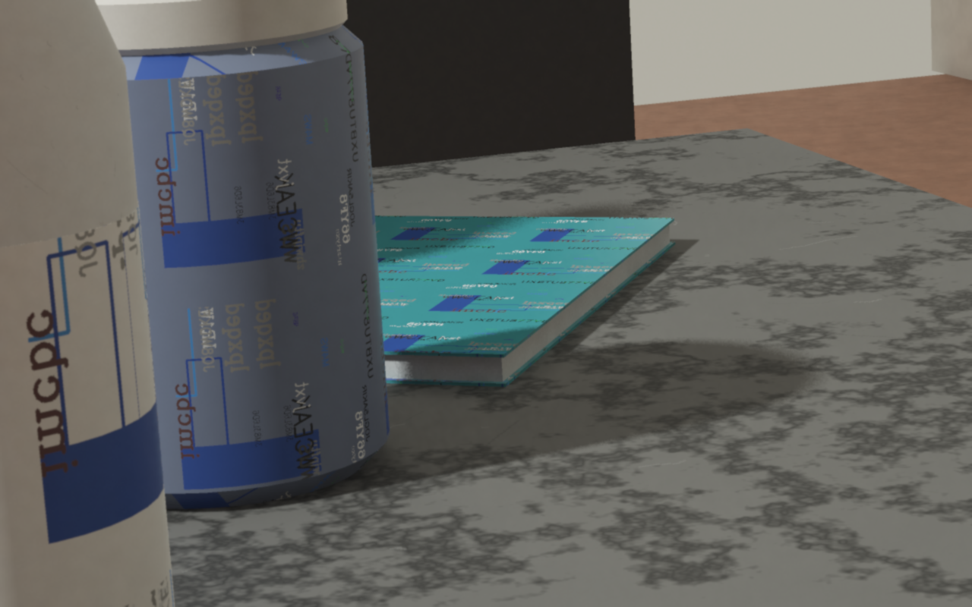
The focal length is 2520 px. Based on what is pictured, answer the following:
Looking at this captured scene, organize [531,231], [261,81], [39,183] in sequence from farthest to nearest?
[531,231]
[261,81]
[39,183]

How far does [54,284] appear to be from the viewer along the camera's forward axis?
0.398m

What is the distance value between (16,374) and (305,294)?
0.776 ft

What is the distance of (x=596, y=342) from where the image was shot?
2.579 ft

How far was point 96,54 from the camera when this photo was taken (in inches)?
15.89

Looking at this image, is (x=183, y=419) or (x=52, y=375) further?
(x=183, y=419)

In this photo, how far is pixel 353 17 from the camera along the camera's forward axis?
4.288 feet

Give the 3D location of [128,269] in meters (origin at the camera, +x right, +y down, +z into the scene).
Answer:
(-0.059, -0.006, 0.413)

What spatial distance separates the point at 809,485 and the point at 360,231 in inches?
5.16

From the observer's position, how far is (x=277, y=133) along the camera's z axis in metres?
0.619

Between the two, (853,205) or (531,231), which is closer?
(531,231)

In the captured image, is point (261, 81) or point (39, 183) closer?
point (39, 183)

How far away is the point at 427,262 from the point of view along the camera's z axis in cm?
87.0

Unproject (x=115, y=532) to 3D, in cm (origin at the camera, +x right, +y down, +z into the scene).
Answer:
(-6.1, 3.8, 41.3)

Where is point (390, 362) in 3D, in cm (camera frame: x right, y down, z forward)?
(-2.8, 1.8, 75.2)

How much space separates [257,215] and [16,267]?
0.228 m

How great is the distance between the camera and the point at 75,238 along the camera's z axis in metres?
0.400

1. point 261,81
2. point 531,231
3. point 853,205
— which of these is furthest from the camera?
point 853,205

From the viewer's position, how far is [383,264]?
872mm

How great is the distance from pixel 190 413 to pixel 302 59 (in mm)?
93

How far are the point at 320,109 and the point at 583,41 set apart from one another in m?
0.730

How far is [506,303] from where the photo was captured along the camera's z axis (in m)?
0.803

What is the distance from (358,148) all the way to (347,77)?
0.019 m
